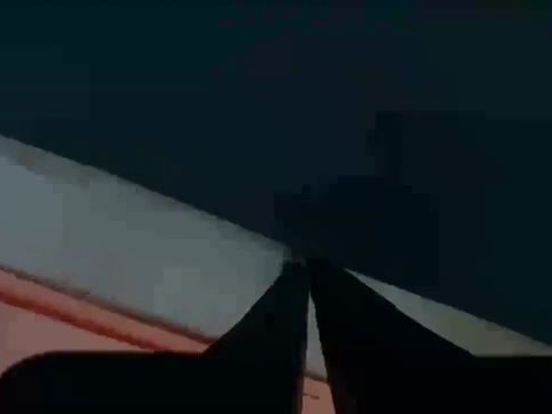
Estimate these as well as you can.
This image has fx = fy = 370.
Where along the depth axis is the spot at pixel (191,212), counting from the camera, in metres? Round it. Close to 0.10 m.
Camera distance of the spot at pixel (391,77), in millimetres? Close to 89 mm.
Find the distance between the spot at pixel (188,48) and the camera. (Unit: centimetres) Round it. Depth: 8 cm.
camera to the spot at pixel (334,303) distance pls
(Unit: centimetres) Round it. Roughly 8 cm from the viewpoint.
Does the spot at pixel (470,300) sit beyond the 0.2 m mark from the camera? no
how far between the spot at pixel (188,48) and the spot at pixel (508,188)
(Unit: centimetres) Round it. Approximately 9 cm.
